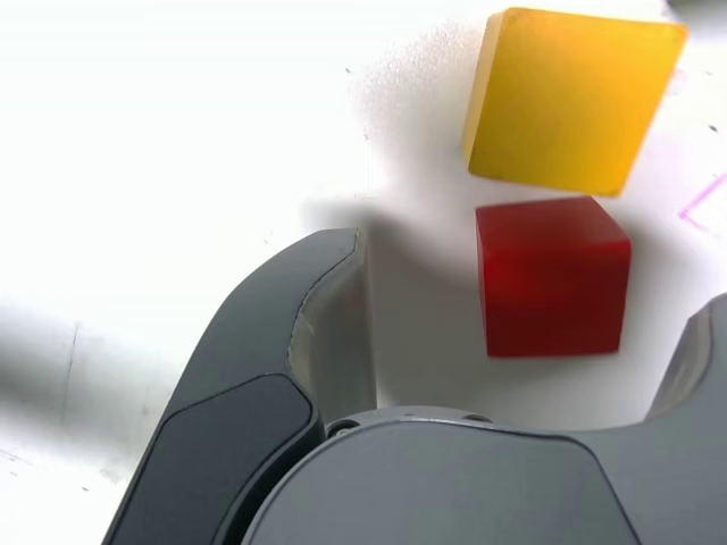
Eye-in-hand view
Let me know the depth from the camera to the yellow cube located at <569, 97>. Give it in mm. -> 105 mm.
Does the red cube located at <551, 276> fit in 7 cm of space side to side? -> Yes.
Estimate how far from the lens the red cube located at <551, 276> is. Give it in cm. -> 12.5 cm.
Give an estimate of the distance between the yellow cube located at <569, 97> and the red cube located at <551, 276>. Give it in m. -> 0.048 m.
